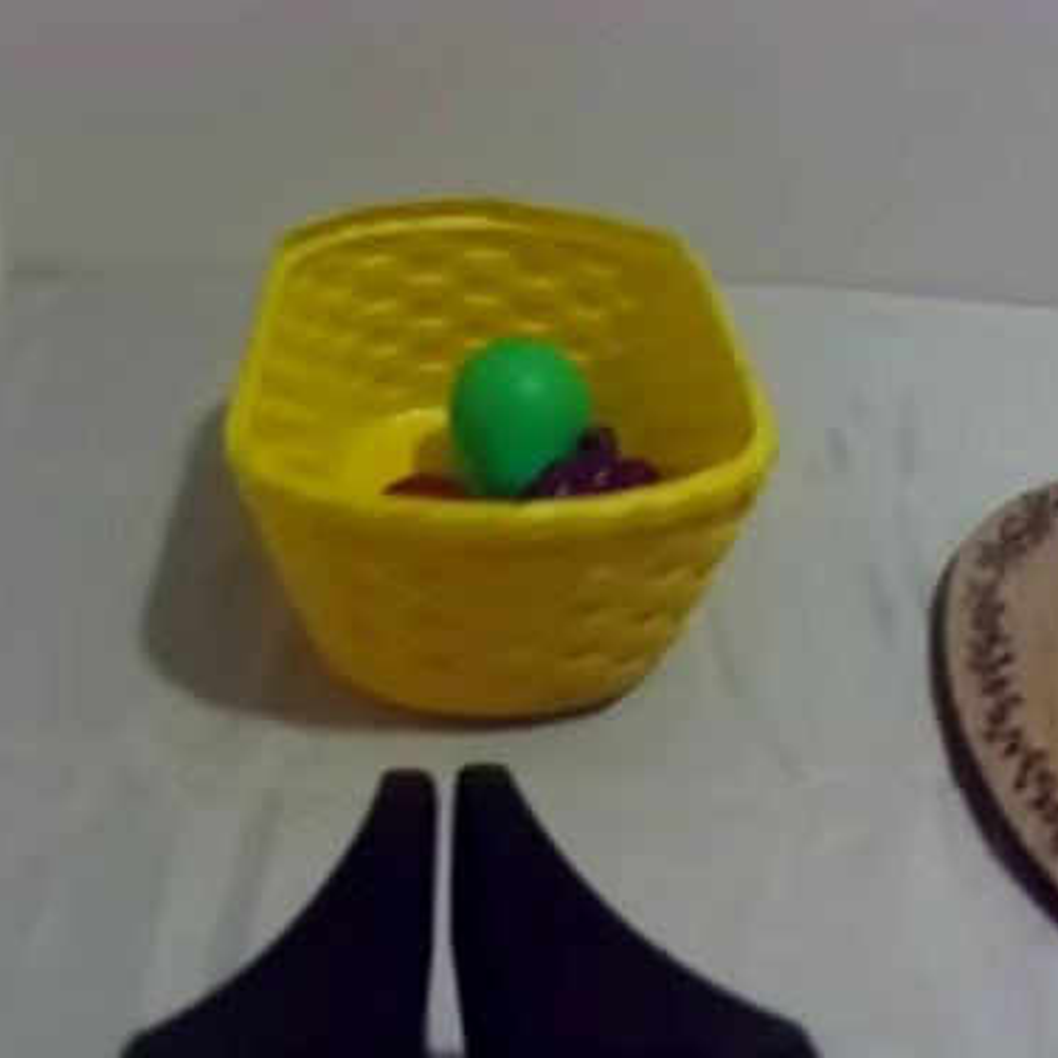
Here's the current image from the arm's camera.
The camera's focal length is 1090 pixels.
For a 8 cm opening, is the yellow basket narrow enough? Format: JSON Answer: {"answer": false}
